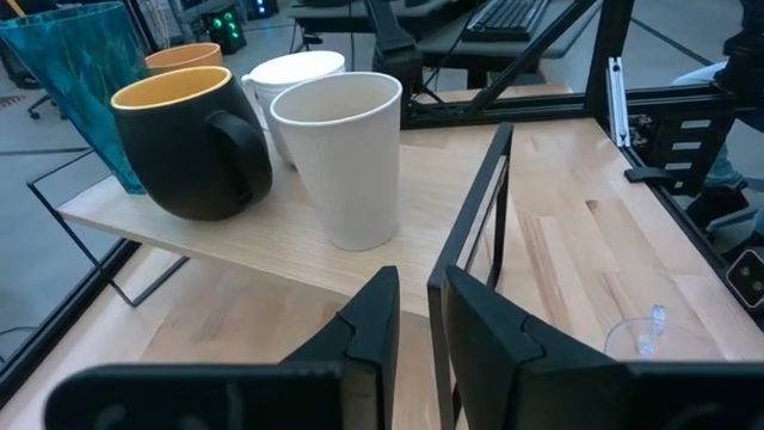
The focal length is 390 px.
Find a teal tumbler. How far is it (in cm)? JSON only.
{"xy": [75, 47], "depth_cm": 30.0}
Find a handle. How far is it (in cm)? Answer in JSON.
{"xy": [242, 145], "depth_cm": 26.3}
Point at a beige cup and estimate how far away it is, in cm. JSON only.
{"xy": [197, 54], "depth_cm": 40.8}
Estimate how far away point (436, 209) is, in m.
0.313
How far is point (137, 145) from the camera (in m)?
0.272
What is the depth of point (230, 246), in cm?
30.3
